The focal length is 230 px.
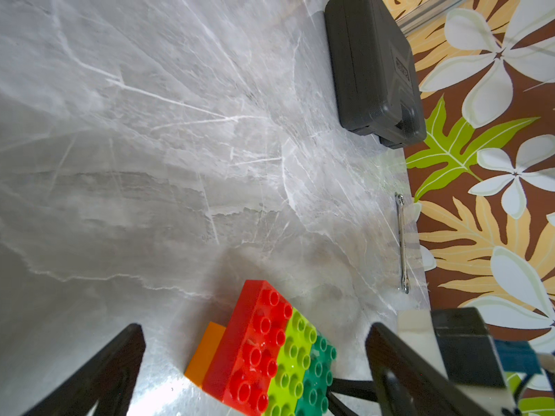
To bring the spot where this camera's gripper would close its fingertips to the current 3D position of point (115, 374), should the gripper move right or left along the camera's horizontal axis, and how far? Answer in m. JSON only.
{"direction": "left", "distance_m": 0.044}

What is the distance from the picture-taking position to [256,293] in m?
0.148

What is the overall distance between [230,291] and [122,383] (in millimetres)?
97

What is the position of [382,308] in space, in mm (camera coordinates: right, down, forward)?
(159, 144, 380)

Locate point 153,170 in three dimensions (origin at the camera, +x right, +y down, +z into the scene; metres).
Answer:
(-0.079, -0.022, 0.141)

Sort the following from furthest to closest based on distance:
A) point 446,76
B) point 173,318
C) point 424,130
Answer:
point 446,76 → point 424,130 → point 173,318

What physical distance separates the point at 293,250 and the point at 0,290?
19.8 centimetres

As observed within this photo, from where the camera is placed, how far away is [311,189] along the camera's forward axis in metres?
0.275

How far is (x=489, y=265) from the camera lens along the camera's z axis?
561 mm

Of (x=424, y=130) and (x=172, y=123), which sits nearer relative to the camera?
(x=172, y=123)

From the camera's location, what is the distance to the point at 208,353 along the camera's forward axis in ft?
0.459

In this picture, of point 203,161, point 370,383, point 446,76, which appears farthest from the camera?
point 446,76

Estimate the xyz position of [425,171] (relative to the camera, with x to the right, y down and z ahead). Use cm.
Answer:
(36.9, -8.7, 63.1)

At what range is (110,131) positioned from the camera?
12.5 cm

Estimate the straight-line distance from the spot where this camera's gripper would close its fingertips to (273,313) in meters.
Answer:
0.060

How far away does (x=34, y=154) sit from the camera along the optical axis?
0.326 feet

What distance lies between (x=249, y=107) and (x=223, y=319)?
6.72 inches

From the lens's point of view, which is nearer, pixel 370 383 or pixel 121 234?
pixel 121 234

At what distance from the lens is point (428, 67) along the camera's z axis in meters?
0.616

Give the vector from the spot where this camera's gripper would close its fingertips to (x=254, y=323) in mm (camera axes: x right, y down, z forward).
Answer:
(-5, 15, 43)

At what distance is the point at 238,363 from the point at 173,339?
4.4cm

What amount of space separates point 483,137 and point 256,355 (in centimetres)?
66.0

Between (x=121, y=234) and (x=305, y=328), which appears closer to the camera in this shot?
(x=121, y=234)

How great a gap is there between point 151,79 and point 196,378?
0.178m

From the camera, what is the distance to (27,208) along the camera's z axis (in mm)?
96

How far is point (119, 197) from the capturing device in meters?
0.125

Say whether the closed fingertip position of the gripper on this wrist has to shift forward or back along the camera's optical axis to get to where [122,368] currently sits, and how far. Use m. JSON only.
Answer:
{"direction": "back", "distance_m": 0.019}
